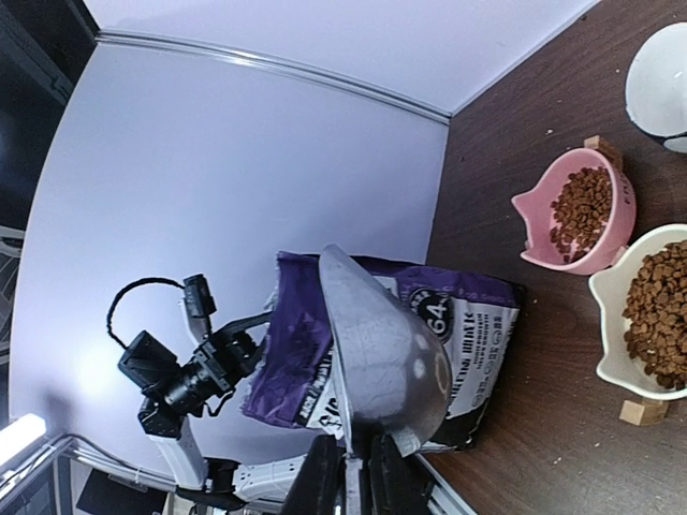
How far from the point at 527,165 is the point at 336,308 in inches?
18.84

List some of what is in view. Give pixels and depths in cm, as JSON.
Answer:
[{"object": "scoop", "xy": [380, 354], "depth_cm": 9.7}]

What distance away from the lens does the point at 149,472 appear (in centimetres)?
65.7

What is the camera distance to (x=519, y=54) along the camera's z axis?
0.54 metres

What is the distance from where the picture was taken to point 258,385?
0.35 metres

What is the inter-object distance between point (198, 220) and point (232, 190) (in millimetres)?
97

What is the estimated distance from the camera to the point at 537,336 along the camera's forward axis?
15.20 inches

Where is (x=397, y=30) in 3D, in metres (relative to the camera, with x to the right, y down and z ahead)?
(0.091, -0.420, 0.589)

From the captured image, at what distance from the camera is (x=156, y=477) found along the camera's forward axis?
2.148 feet

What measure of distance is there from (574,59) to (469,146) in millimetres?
303

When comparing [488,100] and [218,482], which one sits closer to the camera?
[218,482]

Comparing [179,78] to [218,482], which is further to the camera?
[179,78]

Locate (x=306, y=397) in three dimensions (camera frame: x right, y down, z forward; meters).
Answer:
(-0.044, 0.148, 0.358)

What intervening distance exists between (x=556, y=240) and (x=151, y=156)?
2.547ft

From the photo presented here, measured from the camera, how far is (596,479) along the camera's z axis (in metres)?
0.24

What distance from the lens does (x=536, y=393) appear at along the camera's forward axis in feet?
1.18

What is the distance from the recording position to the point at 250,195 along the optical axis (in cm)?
75.1

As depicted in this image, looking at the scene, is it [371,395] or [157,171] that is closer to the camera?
[371,395]
